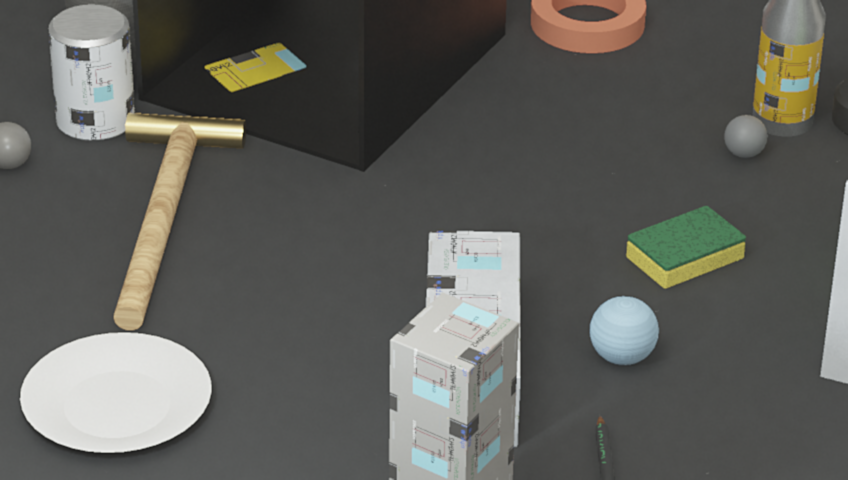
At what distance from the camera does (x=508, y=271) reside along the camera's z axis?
2.094 metres

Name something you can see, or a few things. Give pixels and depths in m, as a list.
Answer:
- sponge [685, 246]: 2.207 m

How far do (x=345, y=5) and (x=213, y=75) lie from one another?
18.8cm

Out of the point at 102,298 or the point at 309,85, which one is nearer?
the point at 102,298

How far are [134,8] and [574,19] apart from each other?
18.46 inches

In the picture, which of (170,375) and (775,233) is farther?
(775,233)

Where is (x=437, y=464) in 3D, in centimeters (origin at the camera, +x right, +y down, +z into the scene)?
(1.0, 16.3, 183.5)

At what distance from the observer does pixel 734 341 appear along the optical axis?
2138mm

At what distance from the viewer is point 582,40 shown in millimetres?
2512

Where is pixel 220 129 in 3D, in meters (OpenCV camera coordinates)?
(-0.190, -0.103, 2.354)

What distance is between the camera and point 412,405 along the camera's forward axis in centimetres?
181.9

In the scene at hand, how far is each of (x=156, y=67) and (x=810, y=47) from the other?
2.050ft

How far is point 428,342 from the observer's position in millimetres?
1795

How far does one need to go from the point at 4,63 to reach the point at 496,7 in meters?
0.489

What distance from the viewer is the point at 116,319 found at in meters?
2.133

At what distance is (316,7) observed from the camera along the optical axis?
8.447 feet

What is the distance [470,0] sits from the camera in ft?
8.014

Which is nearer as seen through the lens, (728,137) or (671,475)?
(671,475)
